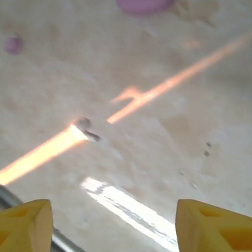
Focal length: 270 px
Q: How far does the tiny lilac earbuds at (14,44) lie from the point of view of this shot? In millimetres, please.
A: around 355 millimetres
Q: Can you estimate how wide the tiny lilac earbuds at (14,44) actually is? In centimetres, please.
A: around 2.2 centimetres
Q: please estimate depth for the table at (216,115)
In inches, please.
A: around 9.7 inches
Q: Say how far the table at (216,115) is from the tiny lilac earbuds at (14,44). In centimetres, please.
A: around 26.4 centimetres
